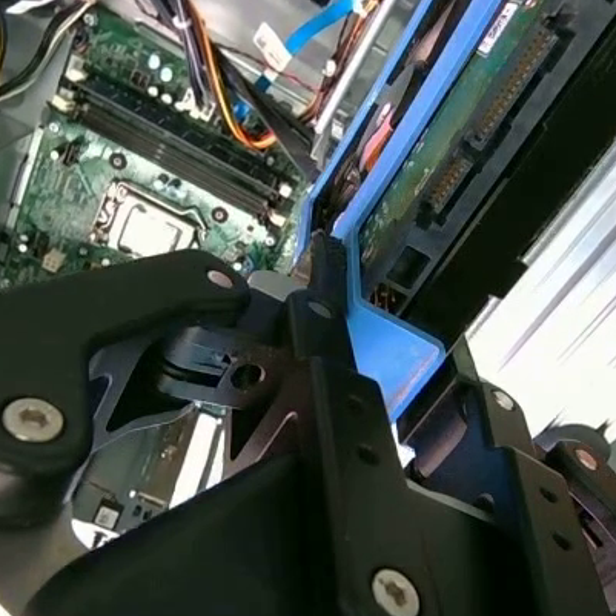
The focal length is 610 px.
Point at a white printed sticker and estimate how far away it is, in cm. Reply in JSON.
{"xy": [271, 45], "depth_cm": 33.0}
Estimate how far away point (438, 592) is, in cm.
7.0
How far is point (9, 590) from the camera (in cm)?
6.2
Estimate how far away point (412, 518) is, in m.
0.078
